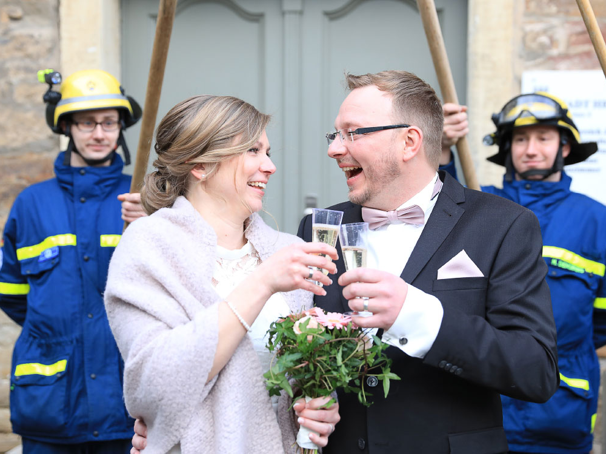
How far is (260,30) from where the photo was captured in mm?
4995

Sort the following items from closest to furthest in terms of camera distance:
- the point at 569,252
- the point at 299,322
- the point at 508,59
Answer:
1. the point at 299,322
2. the point at 569,252
3. the point at 508,59

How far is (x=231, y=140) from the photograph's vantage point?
7.63 ft

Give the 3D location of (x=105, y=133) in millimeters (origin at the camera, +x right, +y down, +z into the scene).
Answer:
(-1079, -512, 3931)

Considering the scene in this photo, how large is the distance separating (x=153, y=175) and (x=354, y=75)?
0.79 meters

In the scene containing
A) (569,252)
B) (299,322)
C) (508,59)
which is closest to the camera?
(299,322)

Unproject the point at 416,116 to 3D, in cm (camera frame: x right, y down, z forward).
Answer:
(39, -38, 246)

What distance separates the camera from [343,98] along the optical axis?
16.1ft

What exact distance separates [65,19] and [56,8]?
11 centimetres

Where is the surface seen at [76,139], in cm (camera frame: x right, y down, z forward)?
(-124, -48, 393)

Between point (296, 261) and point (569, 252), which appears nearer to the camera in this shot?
point (296, 261)

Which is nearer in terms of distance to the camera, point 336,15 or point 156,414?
point 156,414

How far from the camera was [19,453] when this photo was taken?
14.5ft

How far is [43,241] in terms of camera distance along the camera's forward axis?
3.72 meters

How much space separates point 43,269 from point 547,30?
3311mm

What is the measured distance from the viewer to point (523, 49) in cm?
452

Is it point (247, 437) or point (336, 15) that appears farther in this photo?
point (336, 15)

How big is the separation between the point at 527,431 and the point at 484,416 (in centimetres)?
142

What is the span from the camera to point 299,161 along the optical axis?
4.98m

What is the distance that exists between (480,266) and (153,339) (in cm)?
99

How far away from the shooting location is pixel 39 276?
12.2 feet

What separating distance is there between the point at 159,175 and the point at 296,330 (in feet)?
2.84

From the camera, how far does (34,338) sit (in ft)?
12.0
